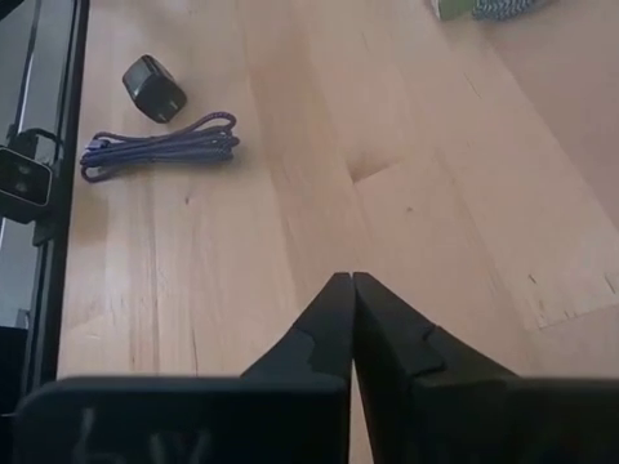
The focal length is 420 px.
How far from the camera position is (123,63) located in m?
0.399

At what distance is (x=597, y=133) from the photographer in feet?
0.591

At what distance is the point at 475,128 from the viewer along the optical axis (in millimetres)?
207

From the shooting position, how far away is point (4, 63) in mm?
2623

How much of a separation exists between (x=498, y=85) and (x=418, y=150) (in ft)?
0.166

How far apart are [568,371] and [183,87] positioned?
0.316m

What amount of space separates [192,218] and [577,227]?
212mm

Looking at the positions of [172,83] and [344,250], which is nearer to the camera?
[344,250]

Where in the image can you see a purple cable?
(157, 146)

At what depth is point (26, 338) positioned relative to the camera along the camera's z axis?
312mm

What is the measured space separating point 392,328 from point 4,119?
287.4cm

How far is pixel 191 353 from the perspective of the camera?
0.232 m

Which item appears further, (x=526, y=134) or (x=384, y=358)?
(x=526, y=134)

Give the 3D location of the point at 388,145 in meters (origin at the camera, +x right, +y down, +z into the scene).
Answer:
(0.043, -0.047, 0.226)

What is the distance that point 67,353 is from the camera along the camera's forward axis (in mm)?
278

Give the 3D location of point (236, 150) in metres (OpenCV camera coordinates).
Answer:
(-0.048, -0.054, 0.279)

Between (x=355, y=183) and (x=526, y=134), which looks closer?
(x=526, y=134)

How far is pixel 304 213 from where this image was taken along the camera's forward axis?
23.3 centimetres
